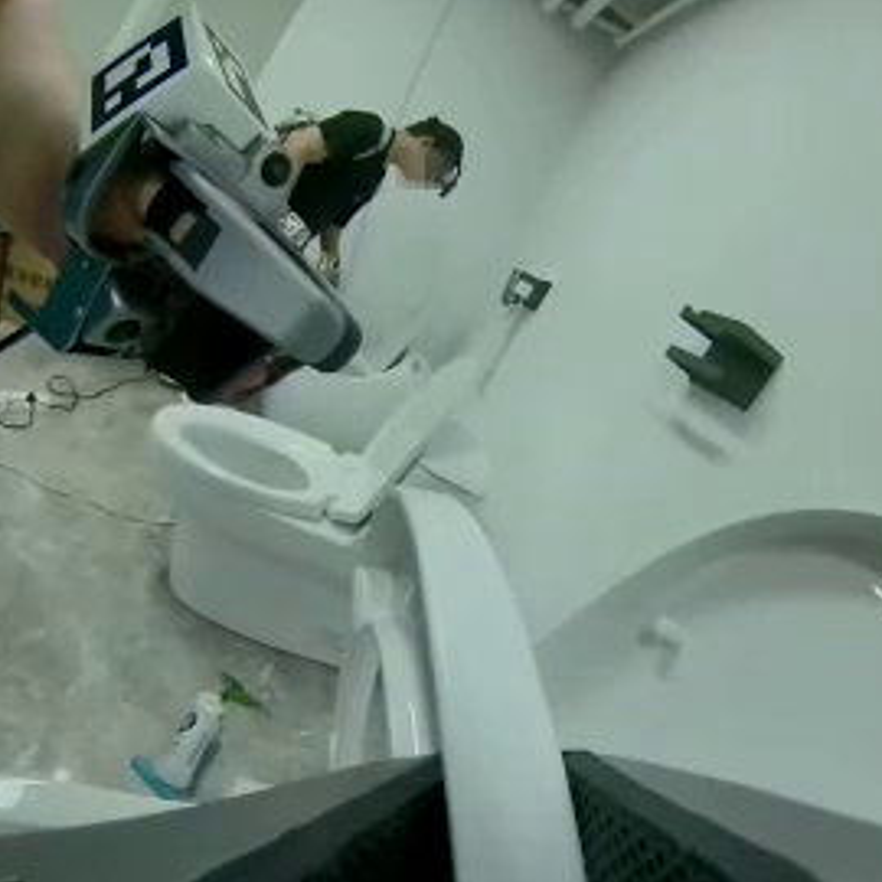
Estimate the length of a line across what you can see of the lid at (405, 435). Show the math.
Actual span ≈ 45.9 cm
Endpoints: (337, 518), (469, 360)
Span in the image = √((469 − 337)² + (518 − 360)²) = 206 px
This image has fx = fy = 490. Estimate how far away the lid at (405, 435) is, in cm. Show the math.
Distance = focal length × actual span ÷ span in the image = 490 × 45.9 ÷ 206 = 109.2 cm
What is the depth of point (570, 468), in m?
1.08
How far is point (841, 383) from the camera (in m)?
0.55
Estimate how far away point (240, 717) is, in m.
0.93
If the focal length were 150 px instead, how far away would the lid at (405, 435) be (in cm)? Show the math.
Distance = focal length × actual span ÷ span in the image = 150 × 45.9 ÷ 206 = 33.4 cm
